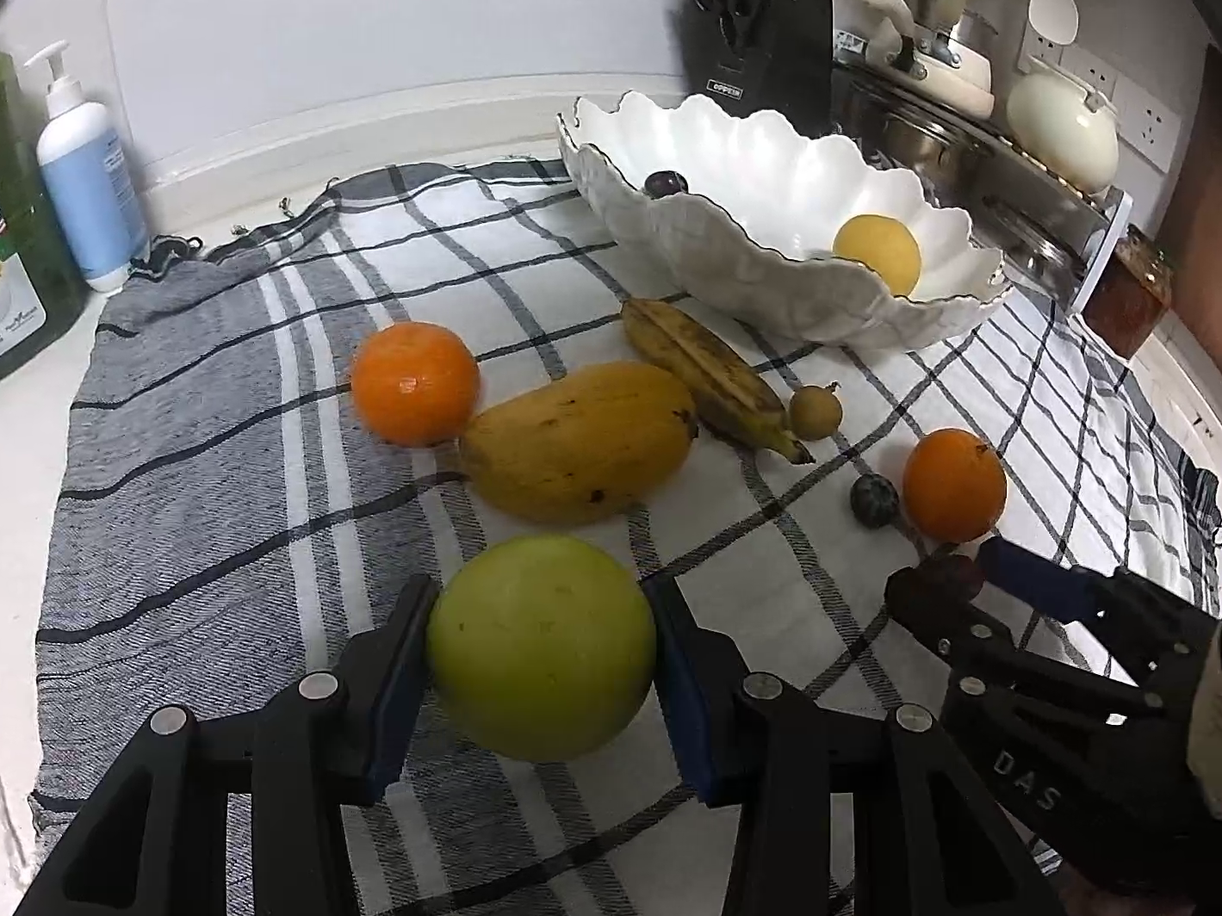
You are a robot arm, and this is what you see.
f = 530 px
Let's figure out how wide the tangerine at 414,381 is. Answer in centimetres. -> Close to 5 cm.
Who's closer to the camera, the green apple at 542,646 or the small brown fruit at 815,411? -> The green apple is nearer.
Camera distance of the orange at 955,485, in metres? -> Maybe 0.15 m.
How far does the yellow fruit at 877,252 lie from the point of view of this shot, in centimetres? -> 23 cm from the camera.
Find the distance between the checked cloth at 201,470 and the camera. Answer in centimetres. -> 18 cm, roughly.
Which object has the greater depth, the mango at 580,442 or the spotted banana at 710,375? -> Farther: the spotted banana
